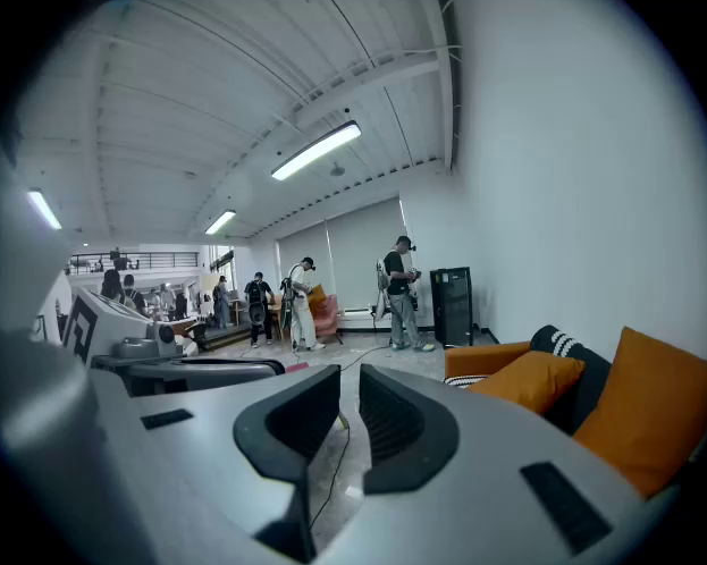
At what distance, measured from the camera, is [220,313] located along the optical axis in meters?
4.061

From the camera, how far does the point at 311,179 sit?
2665 mm

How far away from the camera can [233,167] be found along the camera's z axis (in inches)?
72.21

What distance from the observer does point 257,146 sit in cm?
161.5

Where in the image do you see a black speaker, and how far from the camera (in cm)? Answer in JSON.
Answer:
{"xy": [452, 303], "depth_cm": 194.4}

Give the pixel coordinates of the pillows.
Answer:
[536, 380]

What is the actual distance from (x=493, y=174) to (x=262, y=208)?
393.7 centimetres

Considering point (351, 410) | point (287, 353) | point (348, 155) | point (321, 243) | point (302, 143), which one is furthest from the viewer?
point (321, 243)

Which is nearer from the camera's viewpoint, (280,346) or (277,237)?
(280,346)

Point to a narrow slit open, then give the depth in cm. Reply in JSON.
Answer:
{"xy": [350, 373], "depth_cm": 192.2}

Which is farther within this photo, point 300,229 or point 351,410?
point 300,229

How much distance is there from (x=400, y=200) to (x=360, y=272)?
1.619m

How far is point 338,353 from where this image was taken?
2.555 meters

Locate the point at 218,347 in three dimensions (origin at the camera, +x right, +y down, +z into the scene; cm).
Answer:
(-312.3, 151.5, 322.6)

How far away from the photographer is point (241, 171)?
1979 millimetres

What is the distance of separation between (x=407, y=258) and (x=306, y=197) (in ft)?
7.808

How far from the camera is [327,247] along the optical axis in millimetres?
3837

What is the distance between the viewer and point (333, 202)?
3443 mm

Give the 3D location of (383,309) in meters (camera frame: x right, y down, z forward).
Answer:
(0.406, 0.368, 2.321)

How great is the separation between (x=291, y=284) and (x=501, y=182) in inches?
110.98
